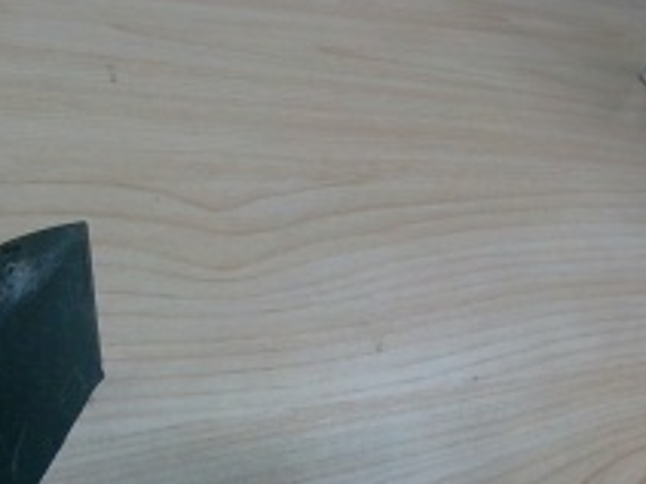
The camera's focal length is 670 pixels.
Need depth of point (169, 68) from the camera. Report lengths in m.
Roughly 0.261 m
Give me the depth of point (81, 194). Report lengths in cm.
Roughly 20.0 cm
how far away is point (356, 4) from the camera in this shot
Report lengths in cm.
Roughly 35.6 cm
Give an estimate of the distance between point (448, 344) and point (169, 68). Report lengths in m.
Roughly 0.152 m
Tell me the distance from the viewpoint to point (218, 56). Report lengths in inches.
Roughly 10.9 in
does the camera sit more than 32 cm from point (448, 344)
No
